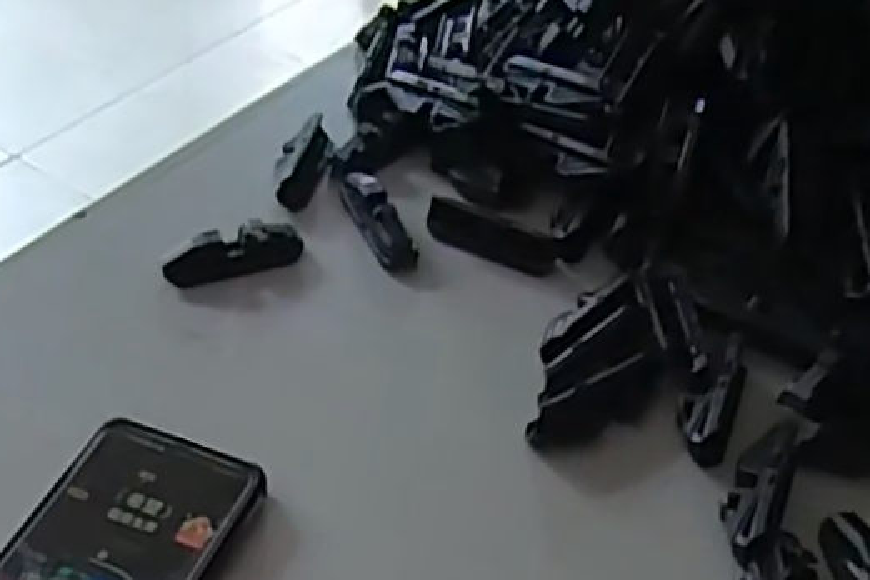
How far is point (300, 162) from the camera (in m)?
0.585
